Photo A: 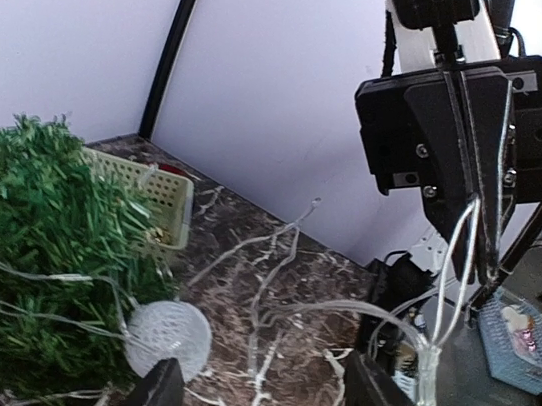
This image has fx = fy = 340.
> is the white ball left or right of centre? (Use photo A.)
Left
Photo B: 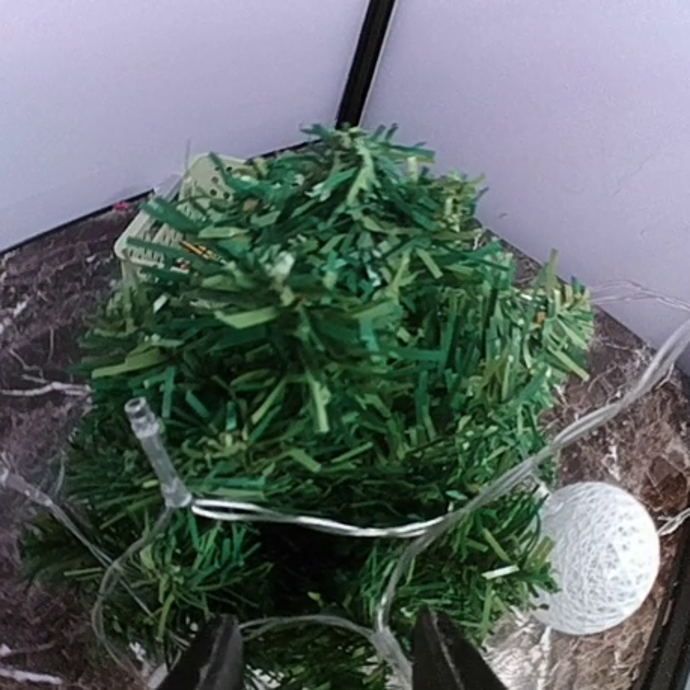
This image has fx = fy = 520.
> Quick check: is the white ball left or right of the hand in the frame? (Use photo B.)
Right
